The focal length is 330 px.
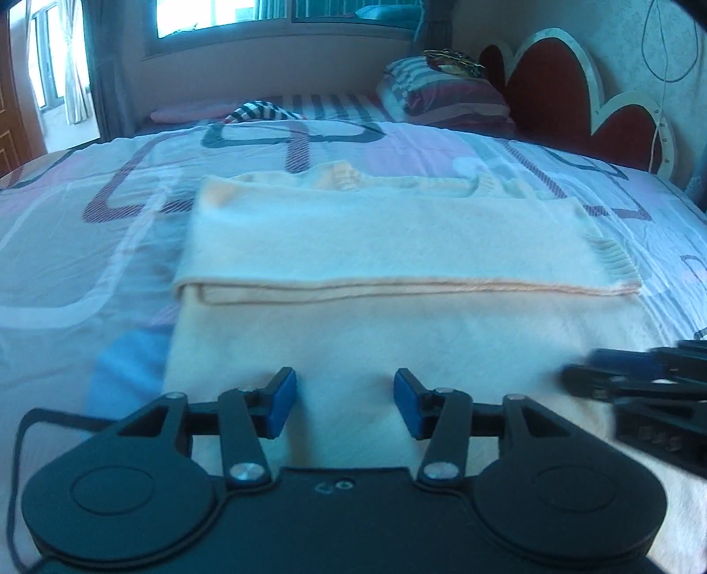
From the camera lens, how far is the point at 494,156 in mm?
400

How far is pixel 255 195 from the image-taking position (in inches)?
10.75

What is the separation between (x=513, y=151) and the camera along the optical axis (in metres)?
0.442

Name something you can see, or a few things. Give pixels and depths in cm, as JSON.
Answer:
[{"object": "patterned bedspread", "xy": [89, 247], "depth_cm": 23.0}]

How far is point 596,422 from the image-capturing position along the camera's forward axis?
13.8 centimetres

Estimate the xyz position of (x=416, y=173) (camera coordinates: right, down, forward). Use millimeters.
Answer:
(78, -139, 339)

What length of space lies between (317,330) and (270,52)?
1.922m

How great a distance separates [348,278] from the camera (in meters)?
0.195

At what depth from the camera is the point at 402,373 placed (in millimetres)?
135

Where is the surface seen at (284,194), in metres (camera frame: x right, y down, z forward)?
(-0.053, -0.092, 0.274)

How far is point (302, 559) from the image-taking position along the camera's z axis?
3.9cm

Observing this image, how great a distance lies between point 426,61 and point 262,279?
1.621 metres

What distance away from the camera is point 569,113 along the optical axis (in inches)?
38.26

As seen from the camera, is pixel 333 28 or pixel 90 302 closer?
pixel 90 302

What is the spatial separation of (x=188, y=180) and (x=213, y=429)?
0.309 m

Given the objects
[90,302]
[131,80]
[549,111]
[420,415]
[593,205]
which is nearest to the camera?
[420,415]

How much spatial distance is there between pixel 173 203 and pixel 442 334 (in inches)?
10.52

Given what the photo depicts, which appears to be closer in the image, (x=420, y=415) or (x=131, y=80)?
(x=420, y=415)
